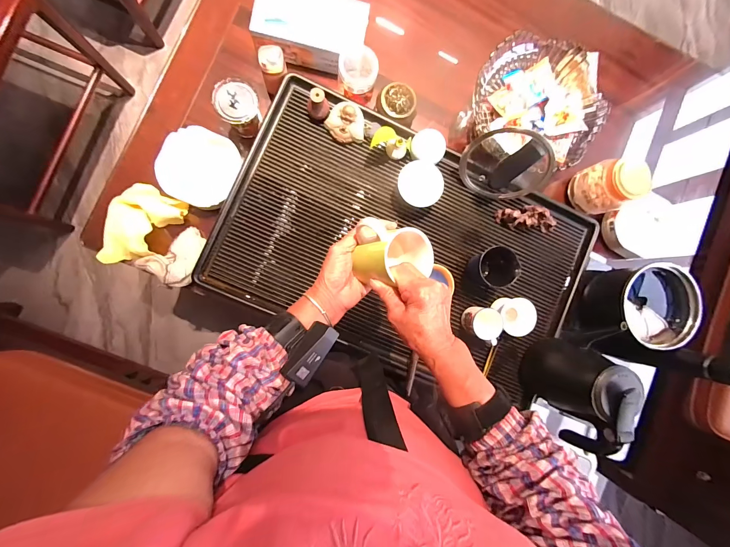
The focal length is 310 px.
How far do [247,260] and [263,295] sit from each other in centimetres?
8.1

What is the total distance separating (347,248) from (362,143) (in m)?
0.348

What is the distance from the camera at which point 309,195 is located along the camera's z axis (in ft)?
2.218

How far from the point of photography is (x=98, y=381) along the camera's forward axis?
101.1cm

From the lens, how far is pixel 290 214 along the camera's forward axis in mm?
669

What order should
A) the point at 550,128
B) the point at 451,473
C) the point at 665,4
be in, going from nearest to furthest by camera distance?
1. the point at 451,473
2. the point at 550,128
3. the point at 665,4

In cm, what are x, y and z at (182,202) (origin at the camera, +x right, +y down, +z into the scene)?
(-38.2, -14.9, 64.1)

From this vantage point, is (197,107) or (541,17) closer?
(197,107)

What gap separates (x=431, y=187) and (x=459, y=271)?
19.2 centimetres

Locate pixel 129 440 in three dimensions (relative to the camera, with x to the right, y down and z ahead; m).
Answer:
(-0.202, 0.143, 0.263)

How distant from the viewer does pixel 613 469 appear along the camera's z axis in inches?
45.38

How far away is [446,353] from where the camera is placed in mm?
340

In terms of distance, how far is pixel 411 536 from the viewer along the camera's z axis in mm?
189

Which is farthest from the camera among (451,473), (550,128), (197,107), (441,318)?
(197,107)

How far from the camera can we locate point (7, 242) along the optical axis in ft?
3.214

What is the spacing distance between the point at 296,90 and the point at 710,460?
1.494 metres

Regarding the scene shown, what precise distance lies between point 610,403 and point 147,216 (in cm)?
92.9

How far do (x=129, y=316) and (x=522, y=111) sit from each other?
1.327 meters

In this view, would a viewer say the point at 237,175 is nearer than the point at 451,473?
No

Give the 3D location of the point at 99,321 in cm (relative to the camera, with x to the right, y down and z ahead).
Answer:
(-92.8, 16.9, 107.3)

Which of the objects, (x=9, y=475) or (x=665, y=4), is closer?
(x=9, y=475)

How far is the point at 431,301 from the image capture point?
1.111 ft

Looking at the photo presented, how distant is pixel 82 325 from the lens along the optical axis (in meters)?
1.076
